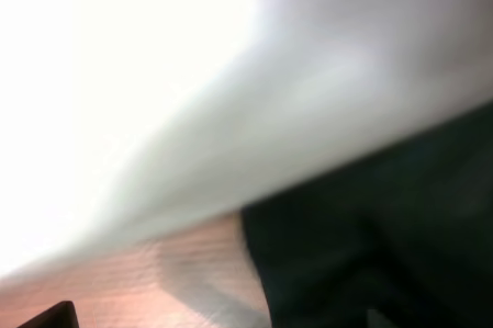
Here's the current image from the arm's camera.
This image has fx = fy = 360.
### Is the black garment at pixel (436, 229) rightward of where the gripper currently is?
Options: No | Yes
Yes

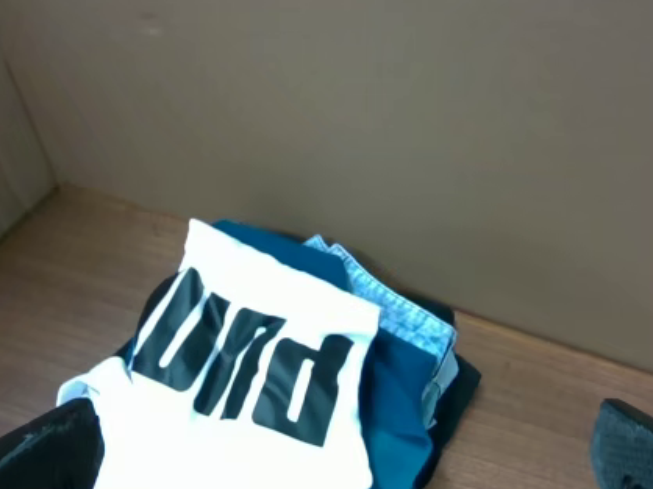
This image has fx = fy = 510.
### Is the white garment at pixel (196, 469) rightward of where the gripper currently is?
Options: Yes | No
No

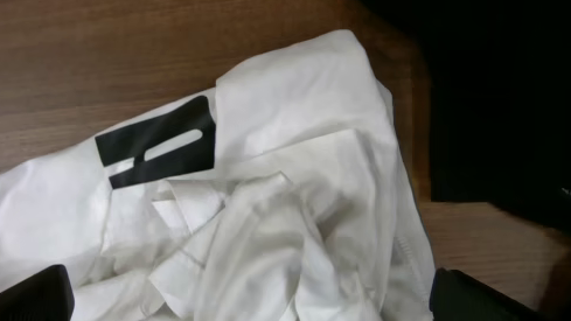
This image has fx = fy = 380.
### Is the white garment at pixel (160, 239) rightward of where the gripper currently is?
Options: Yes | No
No

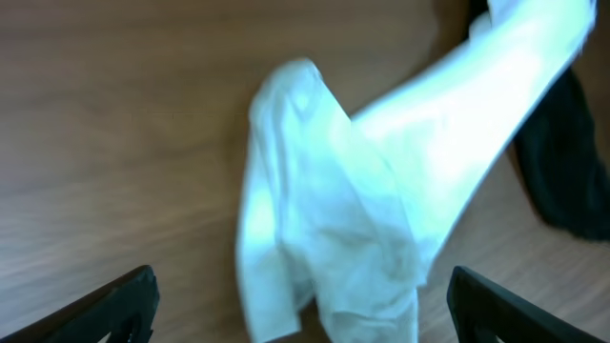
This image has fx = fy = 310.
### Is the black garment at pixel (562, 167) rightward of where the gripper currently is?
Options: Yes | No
Yes

